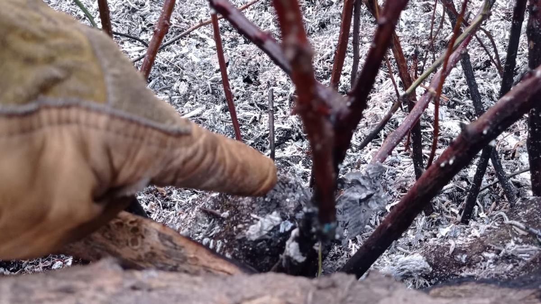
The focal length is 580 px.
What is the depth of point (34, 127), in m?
0.312
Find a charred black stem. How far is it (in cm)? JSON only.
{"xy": [476, 185], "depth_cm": 51.1}
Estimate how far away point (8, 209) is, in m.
0.320
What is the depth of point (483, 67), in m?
0.694
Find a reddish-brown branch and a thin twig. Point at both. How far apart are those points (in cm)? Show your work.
Reddish-brown branch: at (417, 108), depth ≈ 45.9 cm
Thin twig: at (224, 76), depth ≈ 48.3 cm
Offset across the image ≈ 15.7 cm
Depth offset = 48.3 - 45.9 = 2.4 cm
Straight-line distance = sqrt(offset across the image^2 + depth offset^2) = sqrt(15.7^2 + 2.4^2) = 15.9 cm
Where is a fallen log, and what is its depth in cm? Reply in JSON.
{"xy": [151, 249], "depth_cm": 38.5}
